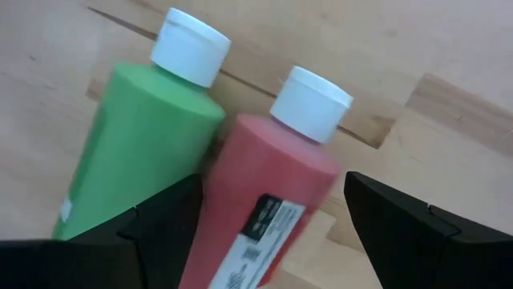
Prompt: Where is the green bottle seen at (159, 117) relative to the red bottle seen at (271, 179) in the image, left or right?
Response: left

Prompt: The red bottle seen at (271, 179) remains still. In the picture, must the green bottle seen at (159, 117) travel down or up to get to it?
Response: down

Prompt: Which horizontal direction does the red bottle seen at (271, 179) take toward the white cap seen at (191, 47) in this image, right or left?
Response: left

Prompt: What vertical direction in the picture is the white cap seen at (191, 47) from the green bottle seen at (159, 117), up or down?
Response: up

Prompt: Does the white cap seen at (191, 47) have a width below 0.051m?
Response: Yes.

